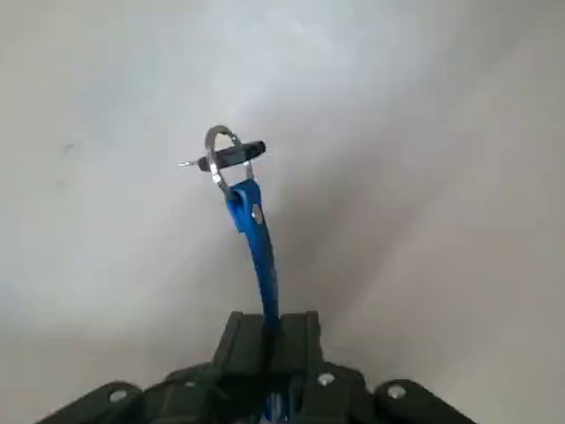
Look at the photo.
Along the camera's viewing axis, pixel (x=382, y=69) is 324 mm out.
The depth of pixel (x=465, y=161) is 341 mm.
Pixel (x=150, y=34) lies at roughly 318 mm from the camera.
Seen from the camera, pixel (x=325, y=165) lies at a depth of 342 mm.
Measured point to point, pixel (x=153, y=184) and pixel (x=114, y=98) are 73 mm apart.
